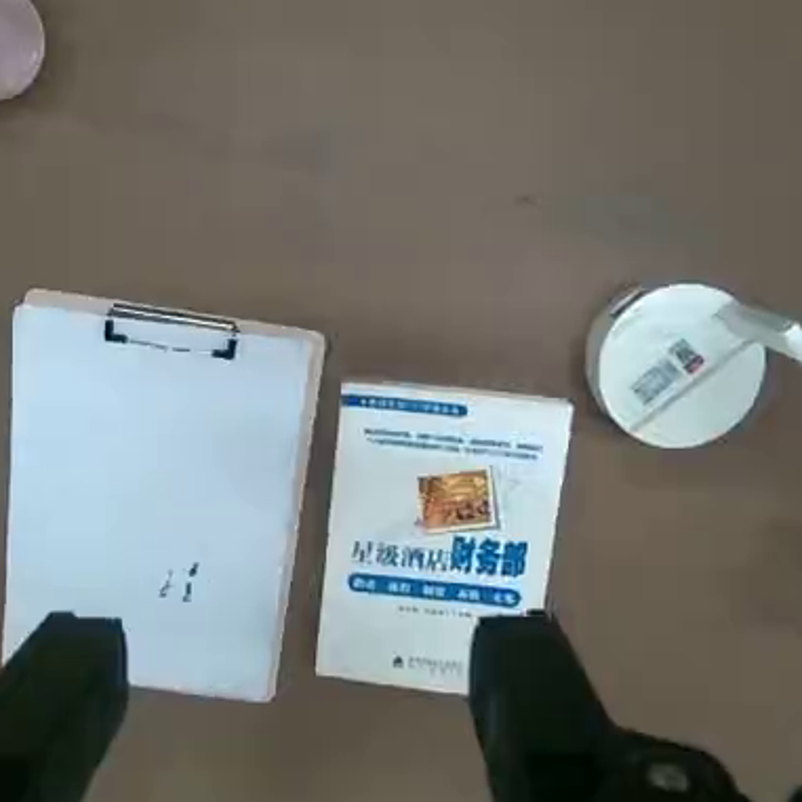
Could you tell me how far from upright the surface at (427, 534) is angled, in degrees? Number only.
88
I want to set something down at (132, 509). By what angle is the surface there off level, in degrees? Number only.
2
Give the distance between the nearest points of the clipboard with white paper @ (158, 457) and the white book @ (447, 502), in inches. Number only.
0.7
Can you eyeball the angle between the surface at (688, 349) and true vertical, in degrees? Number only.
88
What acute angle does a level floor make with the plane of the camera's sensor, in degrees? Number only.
14
